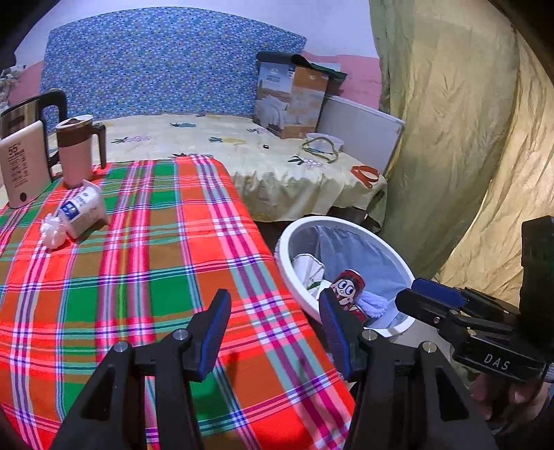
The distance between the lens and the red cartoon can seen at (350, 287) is 32.6 cm.
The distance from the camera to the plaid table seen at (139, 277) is 19.9 cm.
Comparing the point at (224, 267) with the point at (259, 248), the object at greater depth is the point at (259, 248).
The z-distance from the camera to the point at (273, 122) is 126.0 cm.
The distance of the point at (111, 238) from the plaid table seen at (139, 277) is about 8.5 cm.
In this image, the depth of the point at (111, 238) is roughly 22.4 cm.
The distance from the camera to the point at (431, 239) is 83.4 cm.
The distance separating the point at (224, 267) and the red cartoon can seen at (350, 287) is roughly 20.5 cm.
